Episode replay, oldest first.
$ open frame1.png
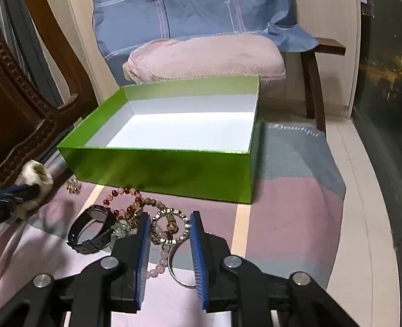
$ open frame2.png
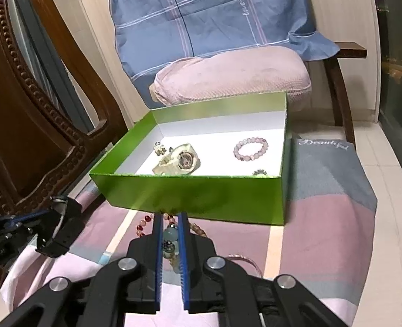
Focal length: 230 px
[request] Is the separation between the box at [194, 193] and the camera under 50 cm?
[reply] yes
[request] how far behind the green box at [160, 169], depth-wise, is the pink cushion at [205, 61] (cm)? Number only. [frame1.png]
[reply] 18
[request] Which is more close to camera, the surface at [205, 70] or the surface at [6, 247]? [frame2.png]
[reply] surface at [6, 247]
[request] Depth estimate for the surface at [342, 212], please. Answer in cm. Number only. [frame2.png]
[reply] 22
